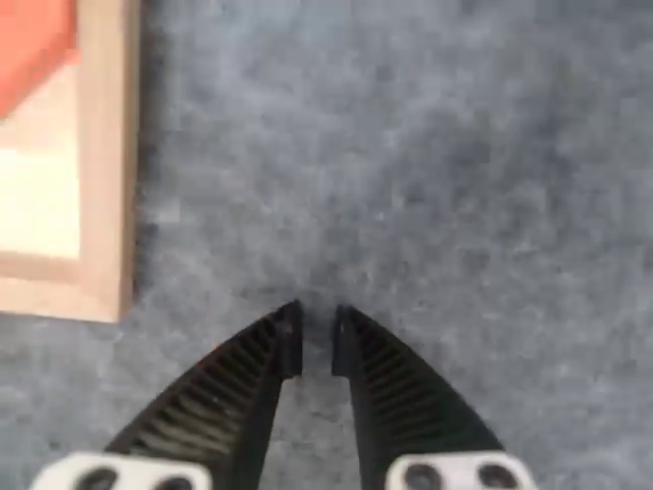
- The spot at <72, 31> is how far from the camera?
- The depth is 0.090 meters.
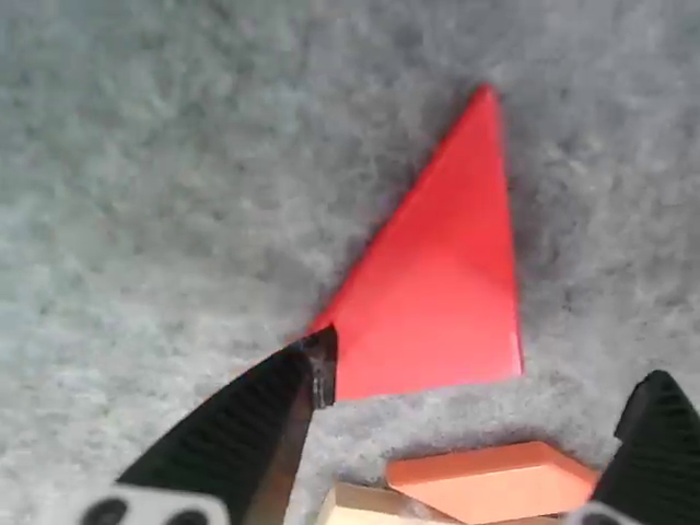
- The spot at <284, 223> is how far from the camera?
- The depth is 0.105 meters.
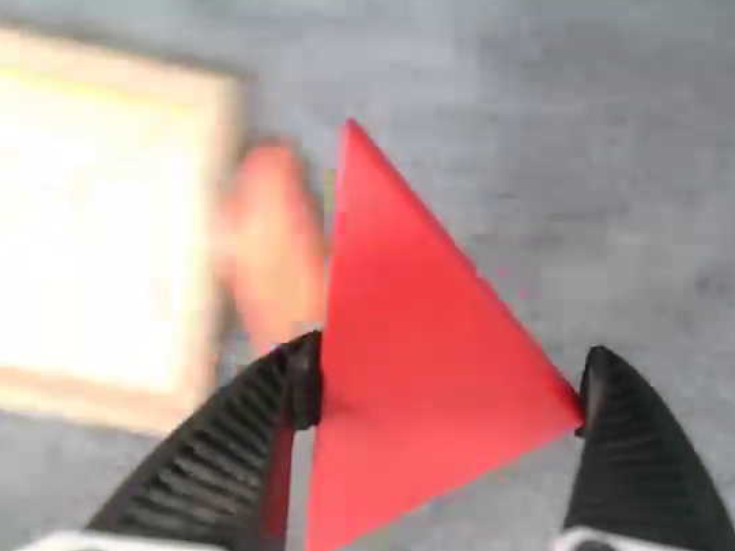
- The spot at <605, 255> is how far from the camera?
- The depth is 0.183 meters.
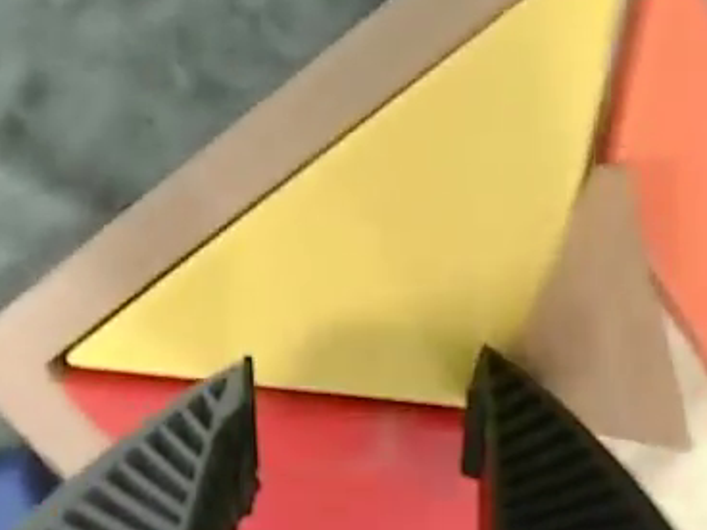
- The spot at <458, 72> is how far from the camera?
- The depth is 0.111 meters.
